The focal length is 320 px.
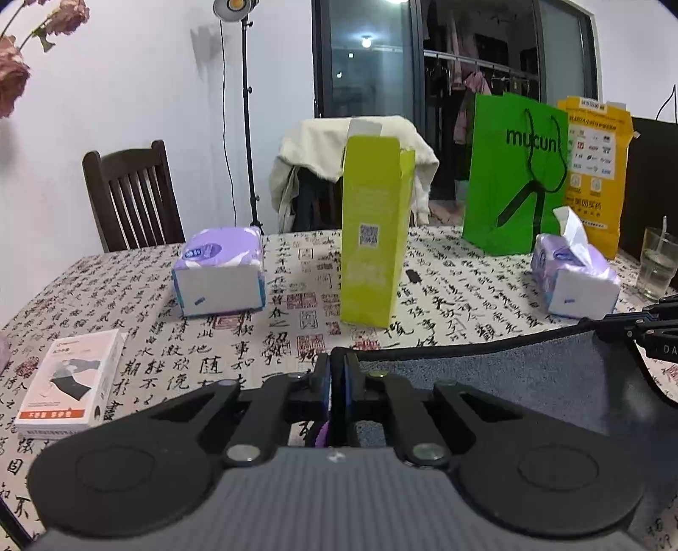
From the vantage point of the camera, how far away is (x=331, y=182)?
48.49 inches

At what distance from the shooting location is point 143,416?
0.211ft

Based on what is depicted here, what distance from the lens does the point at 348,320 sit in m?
0.33

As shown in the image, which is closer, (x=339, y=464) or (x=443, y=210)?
(x=339, y=464)

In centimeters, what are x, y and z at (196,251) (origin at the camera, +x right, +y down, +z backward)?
(-16.0, -3.5, -33.4)

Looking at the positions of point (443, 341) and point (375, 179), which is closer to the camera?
point (375, 179)

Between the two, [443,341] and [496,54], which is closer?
[443,341]

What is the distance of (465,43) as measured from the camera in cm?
231.8

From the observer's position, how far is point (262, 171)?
1.61m

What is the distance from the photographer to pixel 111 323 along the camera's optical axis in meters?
0.32

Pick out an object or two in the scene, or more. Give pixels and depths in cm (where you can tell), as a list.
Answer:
- calligraphy-print tablecloth (297, 297): 37.9 cm
- gray towel (487, 382)

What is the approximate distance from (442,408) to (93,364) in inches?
11.73

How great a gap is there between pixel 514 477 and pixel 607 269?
0.38 meters

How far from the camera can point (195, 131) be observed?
4.171 feet

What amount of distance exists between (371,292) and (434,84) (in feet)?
9.71

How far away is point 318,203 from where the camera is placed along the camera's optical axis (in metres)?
1.27

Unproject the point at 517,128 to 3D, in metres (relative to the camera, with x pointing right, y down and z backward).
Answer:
(0.282, -0.242, -0.395)

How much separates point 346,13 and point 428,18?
1546mm
